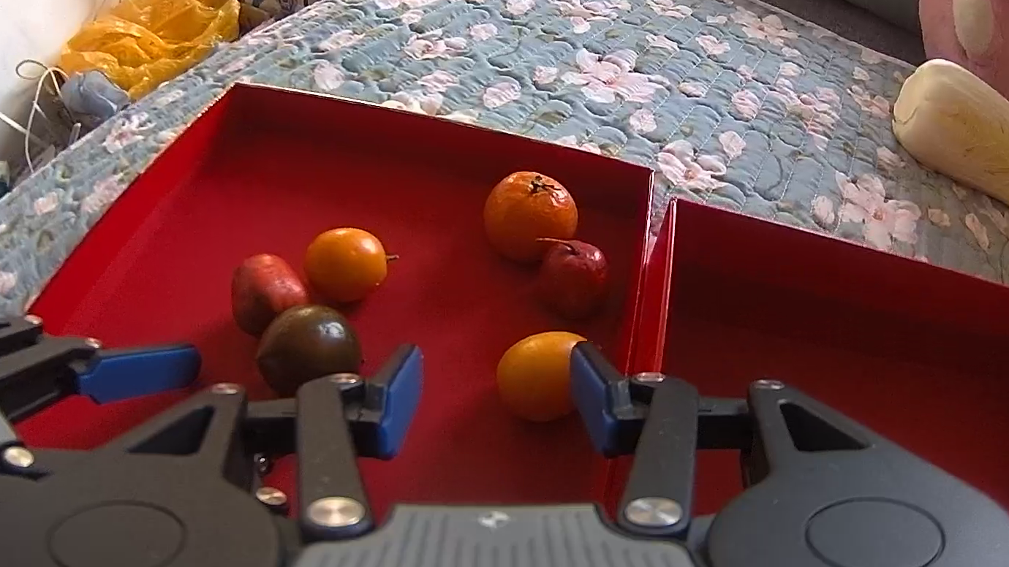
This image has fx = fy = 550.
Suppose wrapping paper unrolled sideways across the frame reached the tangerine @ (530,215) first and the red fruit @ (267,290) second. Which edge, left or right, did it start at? right
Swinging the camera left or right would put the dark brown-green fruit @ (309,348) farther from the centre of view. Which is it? right
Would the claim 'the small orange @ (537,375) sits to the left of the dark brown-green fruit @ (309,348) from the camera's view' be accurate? no
